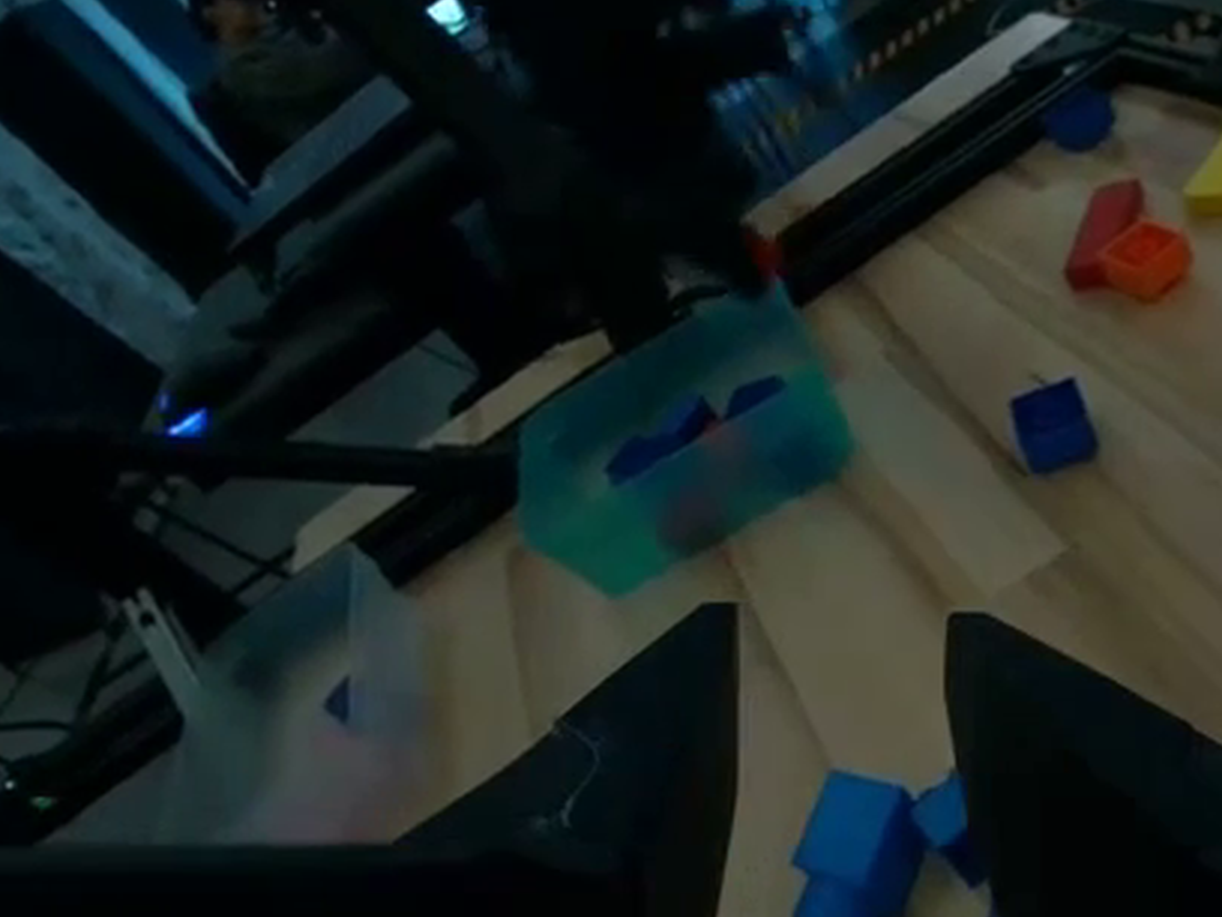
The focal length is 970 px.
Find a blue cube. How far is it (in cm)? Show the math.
Pixel: (1055, 430)
Edges: (1040, 388), (1065, 464)
Apparent span = √((1065 − 1040)² + (464 − 388)²) = 80 px
Physical span ≈ 3.8 cm
Distance = focal length × physical span / apparent span = 970 × 3.8 / 80 = 46.1 cm
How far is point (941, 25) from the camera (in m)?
3.128
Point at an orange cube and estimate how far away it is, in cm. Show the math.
Pixel: (1148, 253)
Edges: (1118, 287), (1173, 232)
Apparent span = √((1173 − 1118)² + (287 − 232)²) = 78 px
Physical span ≈ 4.0 cm
Distance = focal length × physical span / apparent span = 970 × 4.0 / 78 = 49.7 cm
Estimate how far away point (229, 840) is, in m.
0.495
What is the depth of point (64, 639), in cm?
332.8
